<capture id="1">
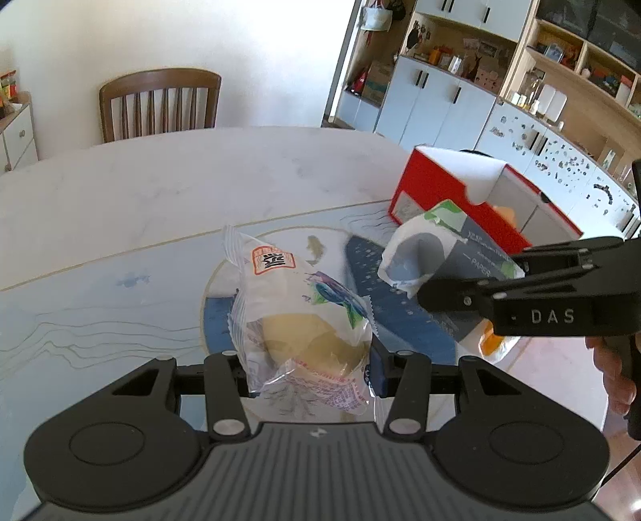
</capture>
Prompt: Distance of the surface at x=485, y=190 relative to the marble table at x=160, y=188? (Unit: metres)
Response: approximately 0.549 m

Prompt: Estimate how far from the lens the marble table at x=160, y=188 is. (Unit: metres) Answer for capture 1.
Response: approximately 0.340 m

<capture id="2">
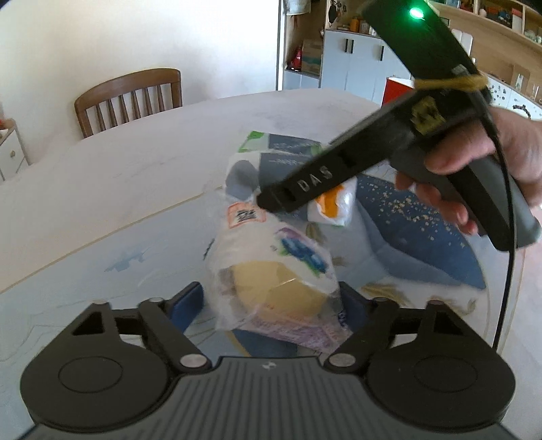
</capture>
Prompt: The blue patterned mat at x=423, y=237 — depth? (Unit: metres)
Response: approximately 0.202 m

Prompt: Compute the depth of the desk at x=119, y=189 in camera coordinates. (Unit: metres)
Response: approximately 0.241 m

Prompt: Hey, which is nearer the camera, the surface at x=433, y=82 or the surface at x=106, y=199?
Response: the surface at x=433, y=82

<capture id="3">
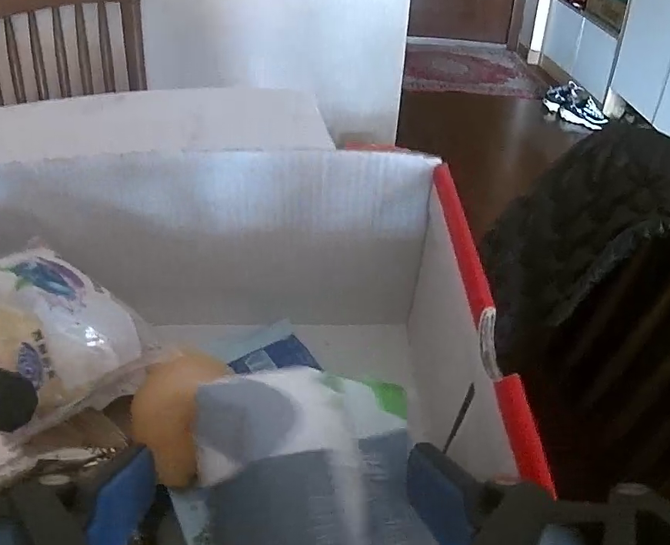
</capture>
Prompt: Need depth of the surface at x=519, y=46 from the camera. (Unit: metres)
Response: approximately 2.831 m

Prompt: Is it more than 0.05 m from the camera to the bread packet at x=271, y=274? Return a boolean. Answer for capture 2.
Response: true

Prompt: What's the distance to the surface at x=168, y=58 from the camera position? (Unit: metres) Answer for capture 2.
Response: approximately 0.836 m

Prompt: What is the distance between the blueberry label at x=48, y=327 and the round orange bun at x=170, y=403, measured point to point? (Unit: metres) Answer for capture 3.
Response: approximately 0.053 m

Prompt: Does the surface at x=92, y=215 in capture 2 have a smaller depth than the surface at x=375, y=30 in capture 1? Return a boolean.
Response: true

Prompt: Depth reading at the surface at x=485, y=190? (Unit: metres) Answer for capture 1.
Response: approximately 0.494 m

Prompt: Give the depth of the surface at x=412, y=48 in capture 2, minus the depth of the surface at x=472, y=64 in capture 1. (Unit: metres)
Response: -1.711 m

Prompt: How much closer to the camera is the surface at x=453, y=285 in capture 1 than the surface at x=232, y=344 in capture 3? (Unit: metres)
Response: 0.147 m

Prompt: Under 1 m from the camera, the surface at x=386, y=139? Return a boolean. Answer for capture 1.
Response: true

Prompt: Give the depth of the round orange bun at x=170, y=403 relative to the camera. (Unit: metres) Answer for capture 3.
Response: approximately 0.199 m

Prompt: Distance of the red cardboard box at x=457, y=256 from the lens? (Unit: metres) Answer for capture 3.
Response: approximately 0.214 m

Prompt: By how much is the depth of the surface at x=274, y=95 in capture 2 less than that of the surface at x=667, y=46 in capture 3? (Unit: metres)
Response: 1.267 m

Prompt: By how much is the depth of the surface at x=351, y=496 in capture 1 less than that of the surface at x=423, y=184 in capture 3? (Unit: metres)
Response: 0.218 m

